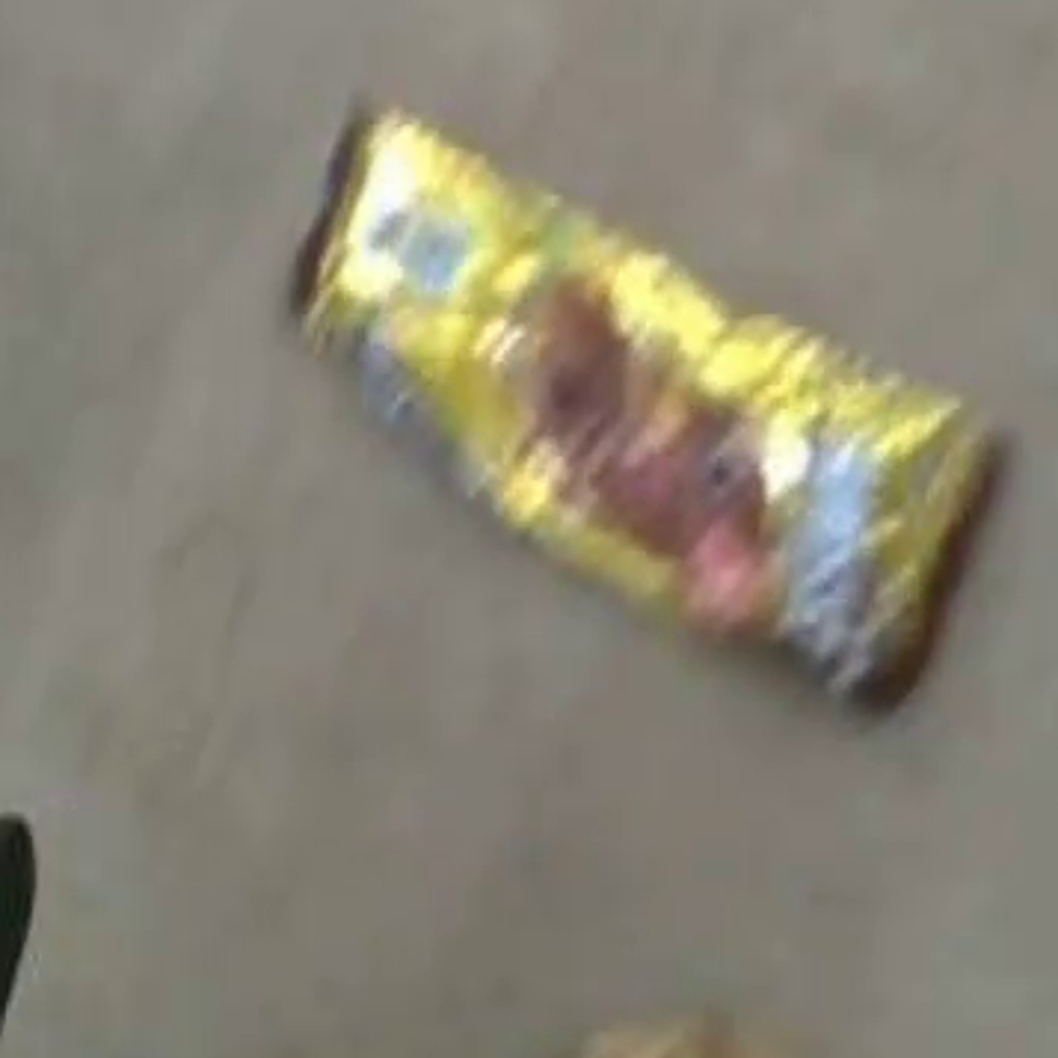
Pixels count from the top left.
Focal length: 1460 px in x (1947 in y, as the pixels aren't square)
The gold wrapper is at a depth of 0.421 m.
